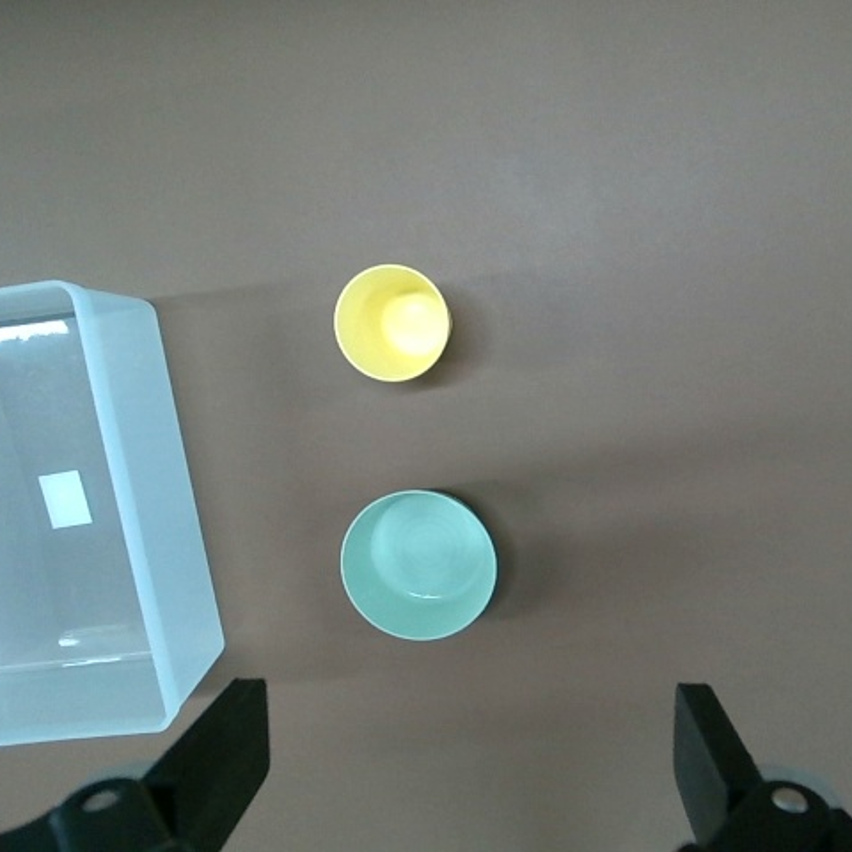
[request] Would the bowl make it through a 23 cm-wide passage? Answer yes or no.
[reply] yes
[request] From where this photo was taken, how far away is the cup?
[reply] approximately 52.5 cm
